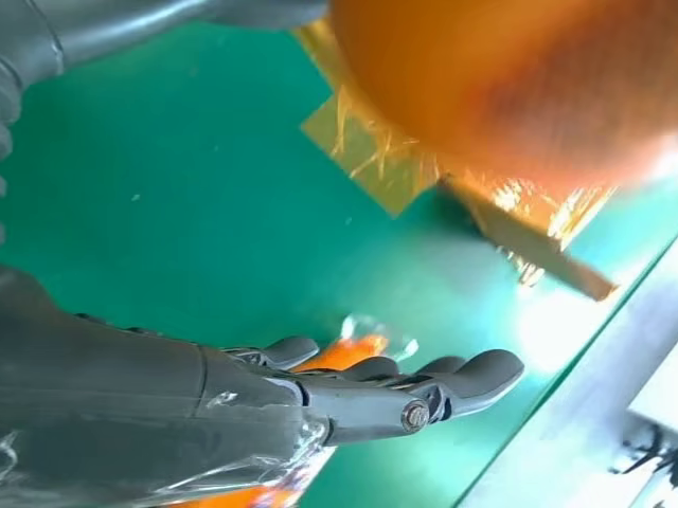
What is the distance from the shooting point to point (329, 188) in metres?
0.264

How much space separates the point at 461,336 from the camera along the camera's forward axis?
36.9 centimetres

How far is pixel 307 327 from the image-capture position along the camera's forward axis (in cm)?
28.4

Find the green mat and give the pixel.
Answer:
(182, 232)

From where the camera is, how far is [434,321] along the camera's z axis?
346mm

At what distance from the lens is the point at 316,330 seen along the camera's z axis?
0.288 m

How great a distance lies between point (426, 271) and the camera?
32.5cm
